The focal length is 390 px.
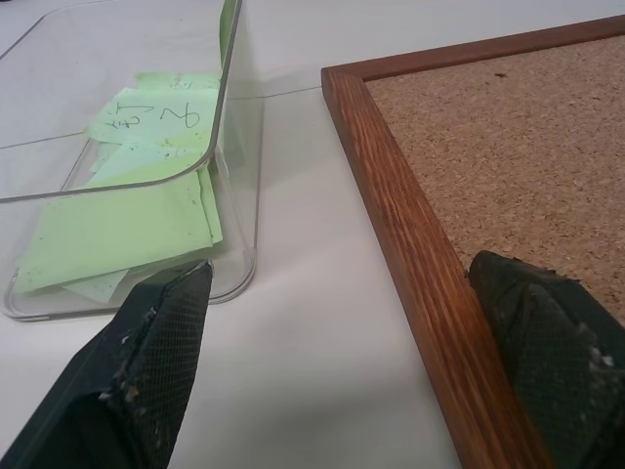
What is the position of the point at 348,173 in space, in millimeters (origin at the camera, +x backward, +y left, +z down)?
(-166, -15, -27)

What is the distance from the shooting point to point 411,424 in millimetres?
98

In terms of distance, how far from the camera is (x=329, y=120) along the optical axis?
0.645 ft

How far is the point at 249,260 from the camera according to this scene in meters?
0.140

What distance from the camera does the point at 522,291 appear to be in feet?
0.260

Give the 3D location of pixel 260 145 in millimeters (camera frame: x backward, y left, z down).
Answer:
(-187, 25, -44)

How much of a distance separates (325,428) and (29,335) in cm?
10.5

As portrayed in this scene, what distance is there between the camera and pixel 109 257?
13.1 cm

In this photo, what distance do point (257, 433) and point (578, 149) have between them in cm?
15.4

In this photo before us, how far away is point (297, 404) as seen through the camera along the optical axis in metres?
0.105

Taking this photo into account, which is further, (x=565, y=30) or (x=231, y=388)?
(x=565, y=30)

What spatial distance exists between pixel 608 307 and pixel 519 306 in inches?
1.77

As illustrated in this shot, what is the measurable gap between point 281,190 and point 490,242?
8.3 cm

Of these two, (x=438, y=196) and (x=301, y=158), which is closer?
(x=438, y=196)

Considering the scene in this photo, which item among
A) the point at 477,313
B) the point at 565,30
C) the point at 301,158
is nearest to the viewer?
the point at 477,313

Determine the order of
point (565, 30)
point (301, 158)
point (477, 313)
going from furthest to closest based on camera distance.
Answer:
point (565, 30)
point (301, 158)
point (477, 313)

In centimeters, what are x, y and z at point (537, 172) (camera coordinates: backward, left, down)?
(-14.3, -8.4, -2.4)

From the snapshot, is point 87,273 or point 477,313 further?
point 87,273

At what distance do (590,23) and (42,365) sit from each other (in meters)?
0.309

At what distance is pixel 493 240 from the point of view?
0.124 meters

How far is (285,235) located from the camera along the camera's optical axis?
0.476ft

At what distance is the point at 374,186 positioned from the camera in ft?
0.471

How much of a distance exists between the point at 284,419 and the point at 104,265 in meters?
0.080
